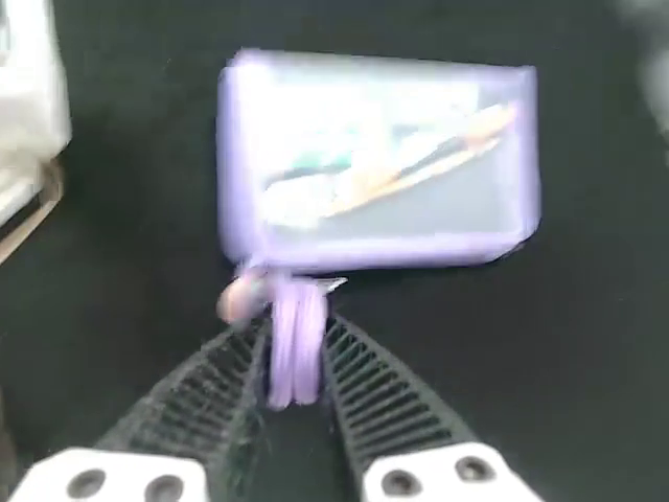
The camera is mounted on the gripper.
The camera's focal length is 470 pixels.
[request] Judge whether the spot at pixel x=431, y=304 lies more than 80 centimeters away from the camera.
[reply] no
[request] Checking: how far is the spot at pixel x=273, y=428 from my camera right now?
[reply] 26.5 centimeters
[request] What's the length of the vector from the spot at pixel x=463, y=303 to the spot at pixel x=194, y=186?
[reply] 18.8 centimeters
